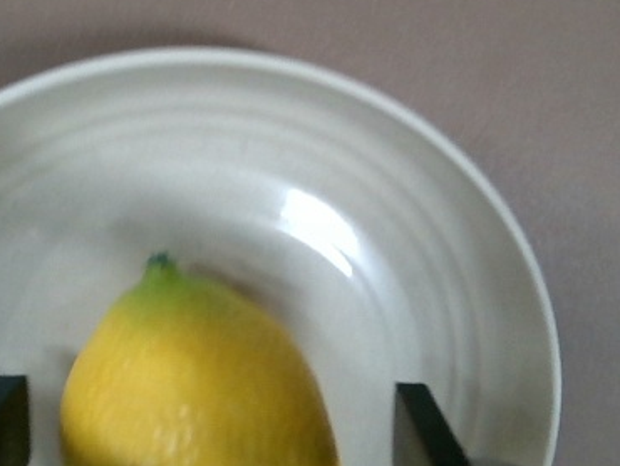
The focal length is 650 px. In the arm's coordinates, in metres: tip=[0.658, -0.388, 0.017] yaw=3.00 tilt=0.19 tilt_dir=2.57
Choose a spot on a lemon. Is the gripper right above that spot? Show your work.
Lemon: pixel (203, 429)
Spot straight below the gripper: (212, 415)
Offset right in the picture ≈ -0.006 m
Offset up in the picture ≈ 0.020 m (measured parallel to the ground, though from here the point appears below the landing spot)
Picture right, in the arm's axes = (cos(yaw), sin(yaw)) = (cos(3.00), sin(3.00)) = (-0.990, 0.141)
Picture up, in the arm's axes = (-sin(yaw), cos(yaw)) = (-0.141, -0.990)
Move = offset right * picture right + offset up * picture up = -0.006 * (-0.990, 0.141) + 0.020 * (-0.141, -0.990) = (0.003, -0.021) m
Goal = tip + move = (0.658, -0.388) + (0.003, -0.021) = (0.661, -0.409) m
Length of the move = sqrt(0.003^2 + (-0.021)^2) = 0.021 m
Lined up (within 0.02 m)? 0.021 >= 0.02, so no
